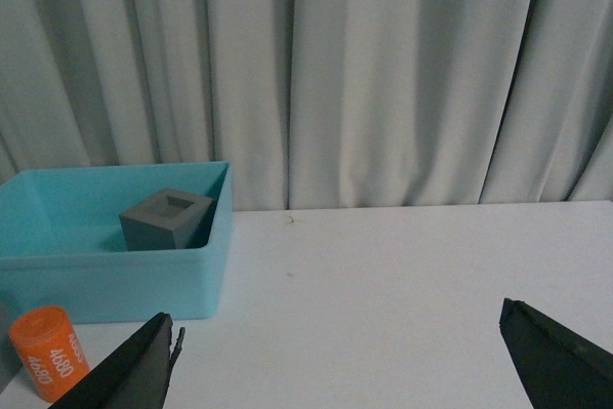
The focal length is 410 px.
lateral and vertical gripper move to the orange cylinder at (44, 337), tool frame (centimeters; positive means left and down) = [+21.8, +18.9]
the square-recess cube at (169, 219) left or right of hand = left
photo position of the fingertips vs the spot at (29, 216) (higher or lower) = lower
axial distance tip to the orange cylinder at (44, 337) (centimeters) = 17.5
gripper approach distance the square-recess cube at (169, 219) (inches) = 14.2
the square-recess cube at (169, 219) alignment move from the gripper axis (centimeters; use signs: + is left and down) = [+15.5, +17.7]
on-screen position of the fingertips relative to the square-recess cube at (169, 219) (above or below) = below
